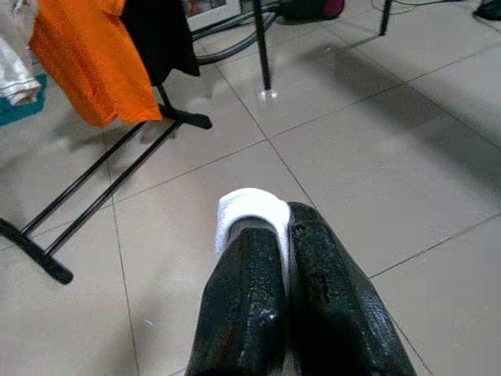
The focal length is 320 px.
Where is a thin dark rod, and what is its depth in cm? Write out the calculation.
Location: (95, 207)
Edges: (47, 254), (179, 121)
Apparent size = sqrt((179 - 47)^2 + (254 - 121)^2) = 187 px
Real size: about 59.3 cm
Depth = focal length * real size / apparent size = 320 * 59.3 / 187 = 101.5 cm
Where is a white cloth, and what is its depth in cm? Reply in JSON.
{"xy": [246, 203], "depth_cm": 8.1}
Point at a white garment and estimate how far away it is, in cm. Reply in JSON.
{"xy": [19, 86], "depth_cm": 58.7}
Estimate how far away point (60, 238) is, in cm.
92.5
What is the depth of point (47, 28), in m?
0.775
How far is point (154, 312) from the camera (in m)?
0.773
